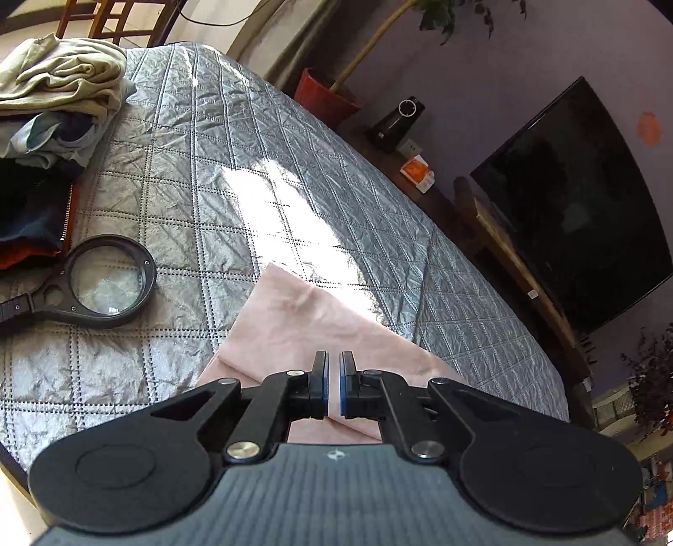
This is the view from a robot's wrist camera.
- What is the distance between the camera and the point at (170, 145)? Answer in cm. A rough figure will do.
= 28
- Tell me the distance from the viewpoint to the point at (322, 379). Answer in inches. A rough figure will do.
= 4
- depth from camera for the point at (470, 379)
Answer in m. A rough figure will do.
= 0.38
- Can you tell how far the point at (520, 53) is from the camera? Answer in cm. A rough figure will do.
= 86
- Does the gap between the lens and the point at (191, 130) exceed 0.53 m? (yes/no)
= no
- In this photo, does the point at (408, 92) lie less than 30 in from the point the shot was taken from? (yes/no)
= no
